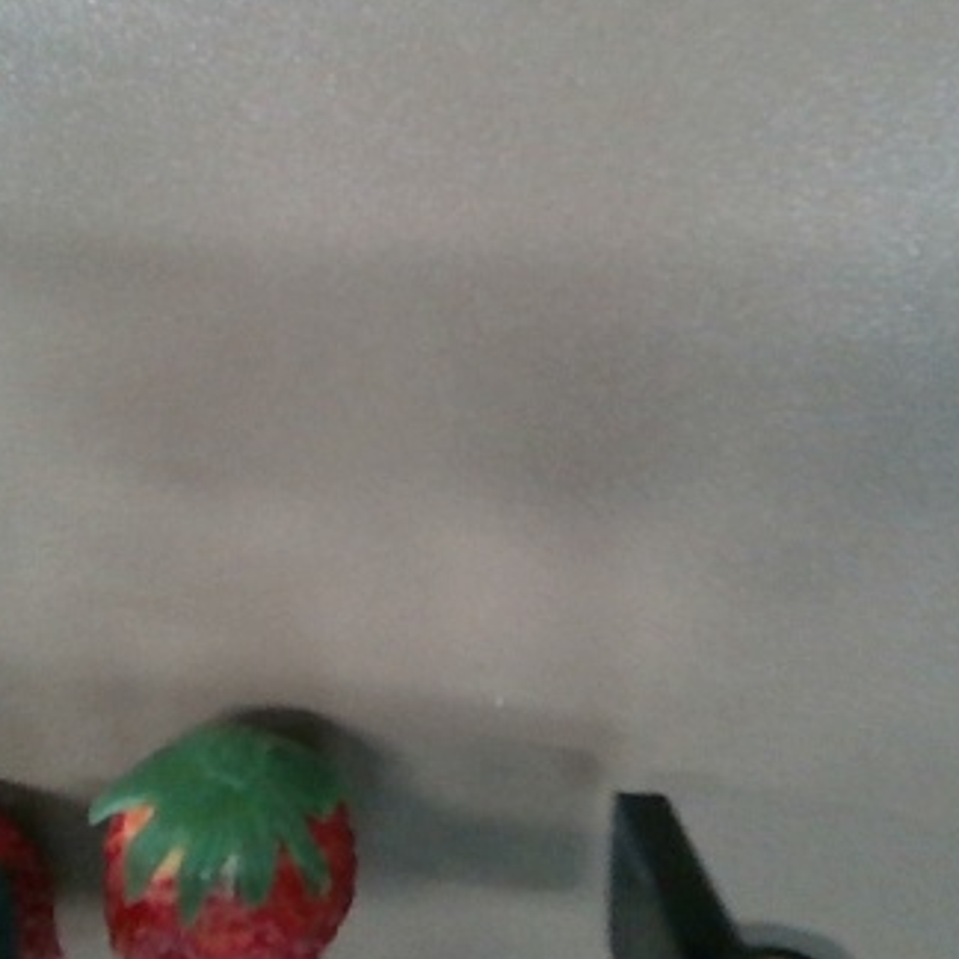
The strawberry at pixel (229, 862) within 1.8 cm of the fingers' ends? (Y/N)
N.
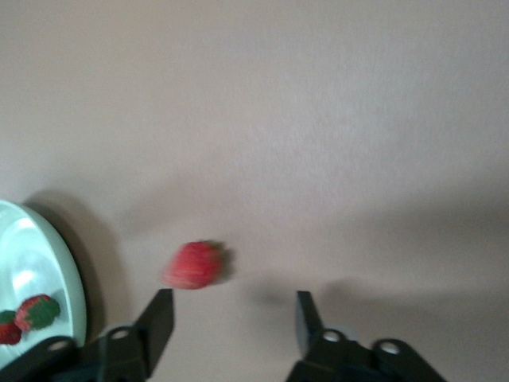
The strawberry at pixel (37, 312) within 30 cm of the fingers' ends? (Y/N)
Y.
